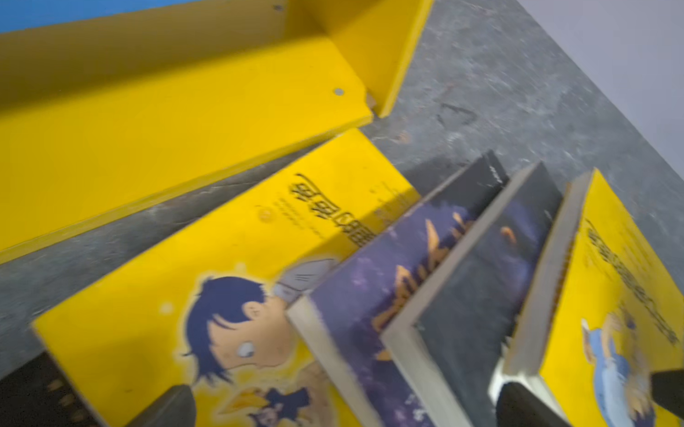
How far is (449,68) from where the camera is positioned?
0.386 m

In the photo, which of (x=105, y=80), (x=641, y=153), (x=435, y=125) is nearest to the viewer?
(x=105, y=80)

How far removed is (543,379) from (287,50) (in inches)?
13.09

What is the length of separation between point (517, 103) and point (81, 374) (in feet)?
1.459

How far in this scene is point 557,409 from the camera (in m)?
0.141

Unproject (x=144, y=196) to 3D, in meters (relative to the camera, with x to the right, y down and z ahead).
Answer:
(-0.145, -0.011, 0.226)

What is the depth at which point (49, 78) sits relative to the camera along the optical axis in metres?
0.258

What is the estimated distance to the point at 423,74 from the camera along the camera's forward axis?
0.370 meters

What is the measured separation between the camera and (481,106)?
0.364 m

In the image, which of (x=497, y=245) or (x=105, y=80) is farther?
(x=105, y=80)

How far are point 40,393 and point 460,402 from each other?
17.9cm

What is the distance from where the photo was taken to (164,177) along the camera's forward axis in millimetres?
236

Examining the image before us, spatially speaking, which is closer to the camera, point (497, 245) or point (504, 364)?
point (504, 364)

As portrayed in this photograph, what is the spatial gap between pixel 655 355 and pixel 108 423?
0.313 m

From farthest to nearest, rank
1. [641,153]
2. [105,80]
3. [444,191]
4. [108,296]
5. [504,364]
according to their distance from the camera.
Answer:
[641,153] > [105,80] > [444,191] > [504,364] > [108,296]

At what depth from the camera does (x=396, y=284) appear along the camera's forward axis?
0.167 m

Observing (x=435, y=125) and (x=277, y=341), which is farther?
(x=435, y=125)

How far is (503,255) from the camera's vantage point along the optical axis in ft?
0.637

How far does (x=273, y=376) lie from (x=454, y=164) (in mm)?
253

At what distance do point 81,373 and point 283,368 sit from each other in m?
0.080

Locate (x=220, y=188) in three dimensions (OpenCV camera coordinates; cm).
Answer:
(-9.9, -1.9, 25.3)

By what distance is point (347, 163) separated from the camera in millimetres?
231

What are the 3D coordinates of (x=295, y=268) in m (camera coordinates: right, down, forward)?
(-0.027, 0.030, 0.176)
